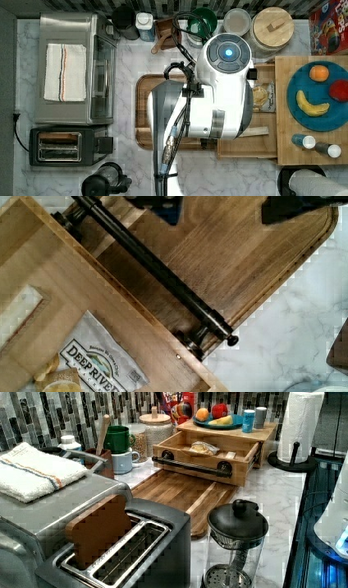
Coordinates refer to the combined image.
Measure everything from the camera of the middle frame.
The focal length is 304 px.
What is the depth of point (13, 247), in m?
0.451
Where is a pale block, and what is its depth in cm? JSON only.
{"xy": [9, 323], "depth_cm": 41.6}
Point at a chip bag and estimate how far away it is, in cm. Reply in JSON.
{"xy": [89, 374], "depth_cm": 40.0}
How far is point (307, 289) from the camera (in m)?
0.462
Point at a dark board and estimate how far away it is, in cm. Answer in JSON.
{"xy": [248, 262], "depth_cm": 45.6}
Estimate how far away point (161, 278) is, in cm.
39.0
